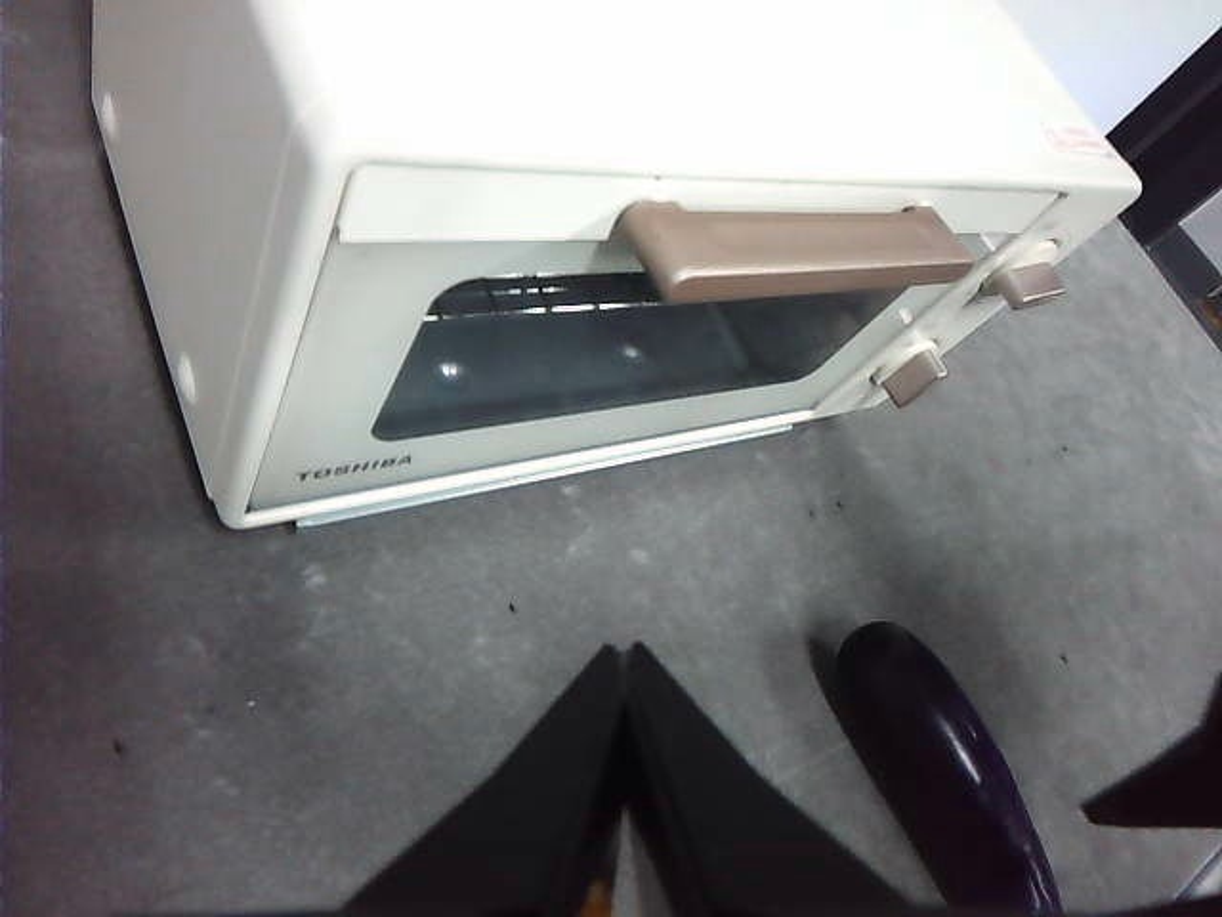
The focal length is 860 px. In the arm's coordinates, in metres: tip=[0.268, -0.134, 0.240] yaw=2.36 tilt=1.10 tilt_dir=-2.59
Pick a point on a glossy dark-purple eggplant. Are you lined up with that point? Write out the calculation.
Glossy dark-purple eggplant: at (930, 755)
Where the gripper would land if lowered straight down: below the picture
Offset right in the picture ≈ 0.227 m
Offset up in the picture ≈ 0.086 m
Picture right, in the arm's axes = (cos(yaw), sin(yaw)) = (cos(2.36), sin(2.36)) = (-0.710, 0.704)
Picture up, in the arm's axes = (-sin(yaw), cos(yaw)) = (-0.704, -0.710)
Move = offset right · picture right + offset up · picture up = 0.227 · (-0.710, 0.704) + 0.086 · (-0.704, -0.710) = (-0.222, 0.099) m
New position = tip + move = (0.268, -0.134) + (-0.222, 0.099) = (0.046, -0.035) m
Distance to move = √((-0.222)² + 0.099²) = 0.243 m
Lined up (within 0.02 m)? 0.243 ≥ 0.02, so no
